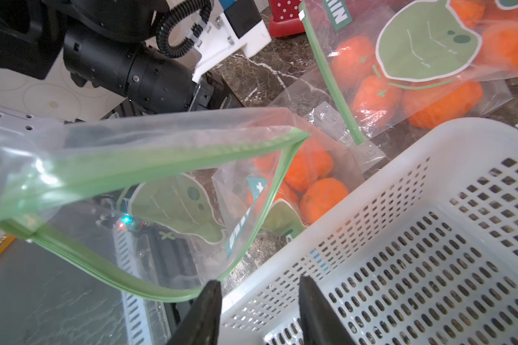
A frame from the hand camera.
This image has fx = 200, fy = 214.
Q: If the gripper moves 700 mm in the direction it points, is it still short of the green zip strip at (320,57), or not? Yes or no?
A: no
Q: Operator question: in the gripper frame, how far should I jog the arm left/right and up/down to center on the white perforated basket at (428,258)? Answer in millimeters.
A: 191 right, 98 down
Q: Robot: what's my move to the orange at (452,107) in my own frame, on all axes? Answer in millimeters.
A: 221 right, 46 up, 182 forward
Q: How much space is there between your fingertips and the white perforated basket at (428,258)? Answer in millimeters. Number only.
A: 239
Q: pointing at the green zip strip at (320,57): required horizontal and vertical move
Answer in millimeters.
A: 91 right, 95 up
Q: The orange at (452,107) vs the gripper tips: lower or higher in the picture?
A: higher
